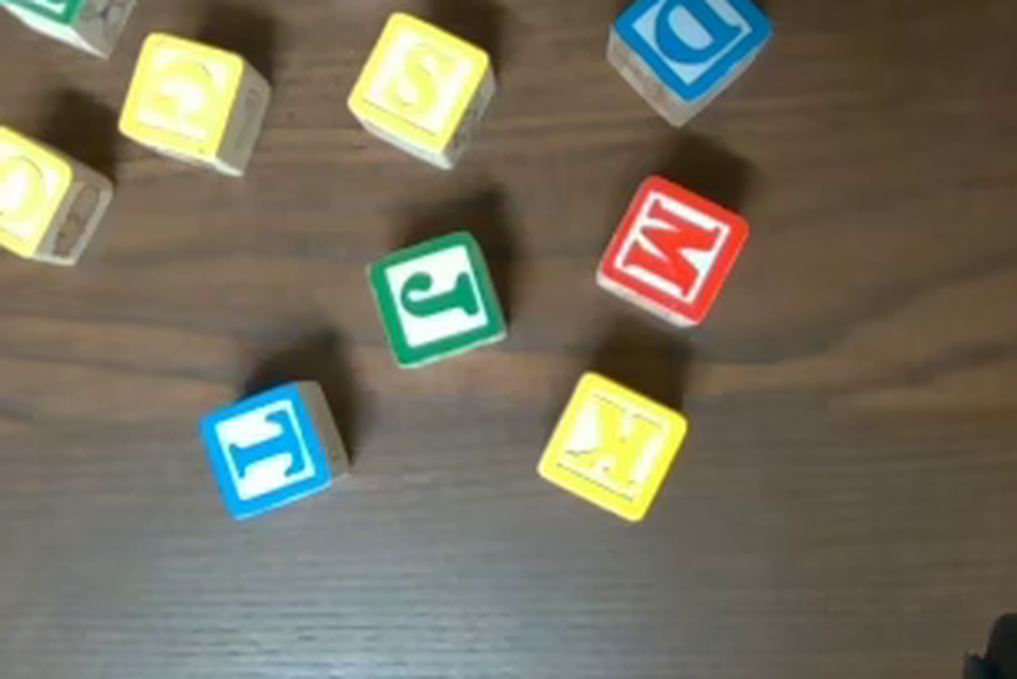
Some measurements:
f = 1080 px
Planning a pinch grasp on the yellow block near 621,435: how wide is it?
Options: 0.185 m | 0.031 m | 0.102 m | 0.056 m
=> 0.031 m
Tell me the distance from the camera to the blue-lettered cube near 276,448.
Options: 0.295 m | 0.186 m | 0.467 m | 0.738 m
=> 0.295 m
